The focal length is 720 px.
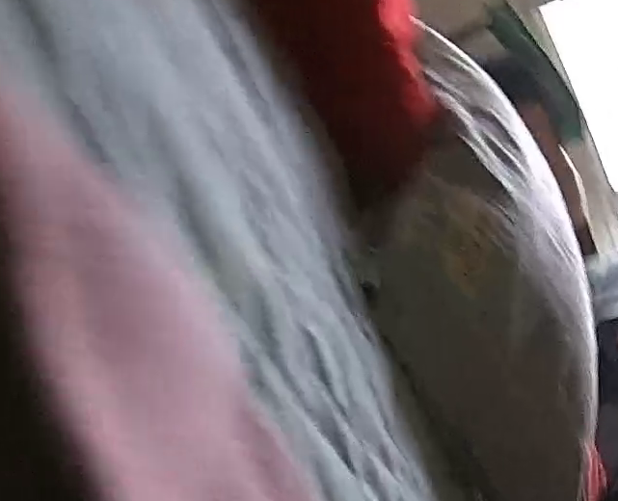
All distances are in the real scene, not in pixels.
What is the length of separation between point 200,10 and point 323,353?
215 mm

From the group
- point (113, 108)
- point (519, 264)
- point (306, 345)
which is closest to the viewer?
point (113, 108)

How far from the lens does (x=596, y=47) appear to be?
91.74 inches

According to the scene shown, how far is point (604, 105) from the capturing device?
2387mm

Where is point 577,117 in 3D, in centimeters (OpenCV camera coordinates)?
(68.0, -35.9, 172.8)

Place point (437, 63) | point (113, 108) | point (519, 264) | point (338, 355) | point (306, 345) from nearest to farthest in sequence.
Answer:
point (113, 108)
point (306, 345)
point (338, 355)
point (519, 264)
point (437, 63)

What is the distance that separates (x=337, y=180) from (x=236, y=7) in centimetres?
17.5

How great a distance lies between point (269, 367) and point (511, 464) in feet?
1.467

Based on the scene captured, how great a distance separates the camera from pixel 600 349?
6.376 feet

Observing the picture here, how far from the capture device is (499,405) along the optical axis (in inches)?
23.78

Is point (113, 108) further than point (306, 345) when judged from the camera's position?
No

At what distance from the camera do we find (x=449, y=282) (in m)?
0.581

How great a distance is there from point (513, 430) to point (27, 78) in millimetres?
553

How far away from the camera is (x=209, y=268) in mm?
239

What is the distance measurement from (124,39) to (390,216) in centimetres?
40.8

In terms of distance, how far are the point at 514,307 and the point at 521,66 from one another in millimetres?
1350

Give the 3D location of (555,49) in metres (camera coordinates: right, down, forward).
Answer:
(0.843, -0.717, 2.320)

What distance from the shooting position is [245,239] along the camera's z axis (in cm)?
29.7

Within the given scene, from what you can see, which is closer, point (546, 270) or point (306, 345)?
point (306, 345)

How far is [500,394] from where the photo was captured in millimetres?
605

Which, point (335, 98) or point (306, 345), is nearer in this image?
point (306, 345)

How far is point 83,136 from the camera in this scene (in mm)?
185

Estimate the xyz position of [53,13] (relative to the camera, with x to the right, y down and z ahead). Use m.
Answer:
(-0.075, -0.074, 0.200)
